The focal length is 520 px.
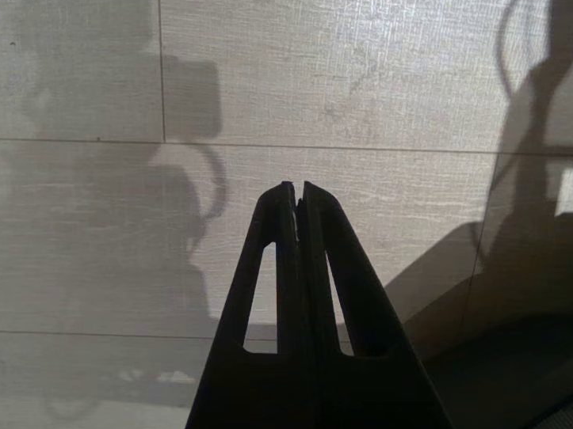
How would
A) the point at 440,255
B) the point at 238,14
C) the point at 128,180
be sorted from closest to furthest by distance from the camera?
the point at 238,14, the point at 128,180, the point at 440,255

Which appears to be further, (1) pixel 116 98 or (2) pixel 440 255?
(2) pixel 440 255

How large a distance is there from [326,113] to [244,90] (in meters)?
0.070

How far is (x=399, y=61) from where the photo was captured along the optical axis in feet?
1.362

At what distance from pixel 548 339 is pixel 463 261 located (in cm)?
10.3

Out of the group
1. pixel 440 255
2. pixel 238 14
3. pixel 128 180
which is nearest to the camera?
pixel 238 14

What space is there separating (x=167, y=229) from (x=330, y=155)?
160mm

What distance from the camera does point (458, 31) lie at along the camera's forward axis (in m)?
0.408

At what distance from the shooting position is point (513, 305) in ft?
1.666

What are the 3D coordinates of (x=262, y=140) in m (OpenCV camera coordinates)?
(-0.020, -0.063, 0.434)

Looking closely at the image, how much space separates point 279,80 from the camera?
0.415m

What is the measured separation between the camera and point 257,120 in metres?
0.427

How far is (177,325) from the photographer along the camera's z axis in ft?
1.640

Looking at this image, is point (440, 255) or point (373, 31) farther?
point (440, 255)

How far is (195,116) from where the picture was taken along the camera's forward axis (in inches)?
16.65

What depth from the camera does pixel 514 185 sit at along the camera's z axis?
0.461 m

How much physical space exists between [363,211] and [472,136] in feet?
0.360

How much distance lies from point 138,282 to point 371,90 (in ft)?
0.892

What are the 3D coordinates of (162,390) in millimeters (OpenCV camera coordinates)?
(-130, 185, 530)

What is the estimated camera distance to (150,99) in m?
0.415

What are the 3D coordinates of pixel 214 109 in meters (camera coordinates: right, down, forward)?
(-0.060, -0.087, 0.422)

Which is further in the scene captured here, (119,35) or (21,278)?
(21,278)

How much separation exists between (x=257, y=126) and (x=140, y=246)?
15.5 cm
